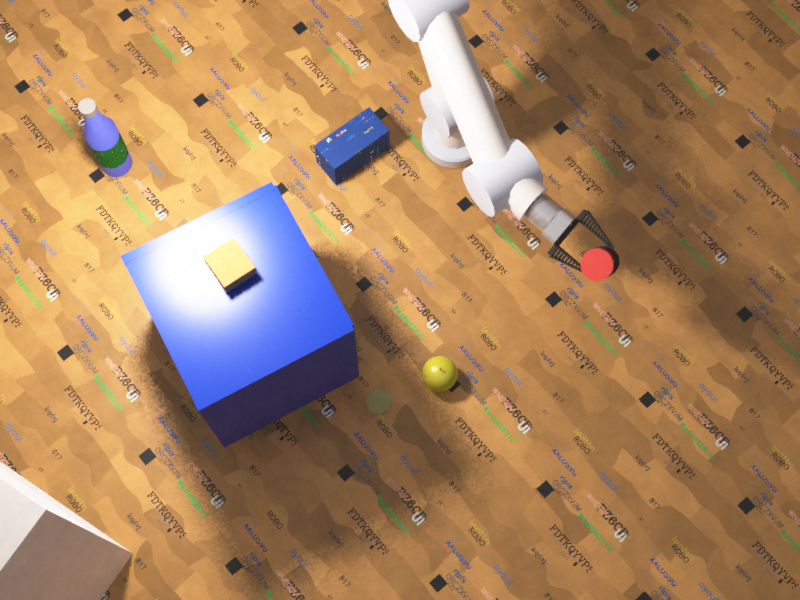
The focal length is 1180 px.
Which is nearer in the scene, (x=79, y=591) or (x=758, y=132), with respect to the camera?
(x=79, y=591)

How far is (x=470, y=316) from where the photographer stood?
2.153 meters

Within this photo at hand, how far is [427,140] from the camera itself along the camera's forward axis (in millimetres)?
2225

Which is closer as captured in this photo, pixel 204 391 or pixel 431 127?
pixel 204 391

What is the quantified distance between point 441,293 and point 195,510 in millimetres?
587

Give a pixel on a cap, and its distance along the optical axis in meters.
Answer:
(379, 401), 2.091 meters

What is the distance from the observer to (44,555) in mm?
1605

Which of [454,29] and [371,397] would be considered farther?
[371,397]

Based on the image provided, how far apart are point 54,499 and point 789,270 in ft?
4.556

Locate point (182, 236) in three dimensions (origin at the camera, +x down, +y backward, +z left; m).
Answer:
(-0.102, -1.885, 0.349)

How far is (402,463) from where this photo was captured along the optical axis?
81.42 inches

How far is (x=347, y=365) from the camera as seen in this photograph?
78.98 inches

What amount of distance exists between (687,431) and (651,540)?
0.676ft

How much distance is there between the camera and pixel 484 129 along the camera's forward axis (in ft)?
6.355

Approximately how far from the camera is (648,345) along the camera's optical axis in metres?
2.139

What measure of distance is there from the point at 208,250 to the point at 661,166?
90.6cm

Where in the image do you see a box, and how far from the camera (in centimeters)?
(352, 146), 217.6 centimeters

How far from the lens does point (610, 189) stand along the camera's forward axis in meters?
2.234

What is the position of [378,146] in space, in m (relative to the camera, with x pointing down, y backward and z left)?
(-0.289, -2.214, 0.041)
